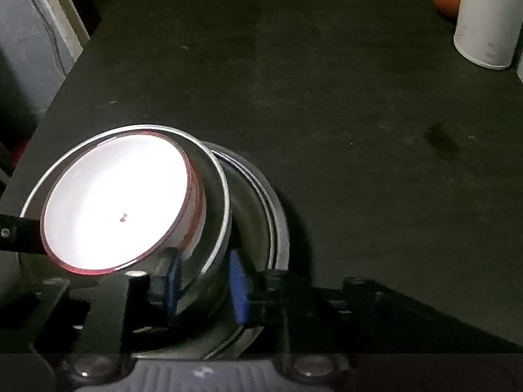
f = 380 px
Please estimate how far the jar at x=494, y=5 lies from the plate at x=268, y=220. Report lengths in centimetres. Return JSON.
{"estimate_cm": 28.5}
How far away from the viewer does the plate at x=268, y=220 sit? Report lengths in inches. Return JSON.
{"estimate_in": 7.6}
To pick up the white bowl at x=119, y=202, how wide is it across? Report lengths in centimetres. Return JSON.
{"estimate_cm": 7.7}
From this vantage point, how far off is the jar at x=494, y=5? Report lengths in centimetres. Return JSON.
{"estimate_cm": 23.9}
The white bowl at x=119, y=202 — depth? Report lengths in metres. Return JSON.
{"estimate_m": 0.175}
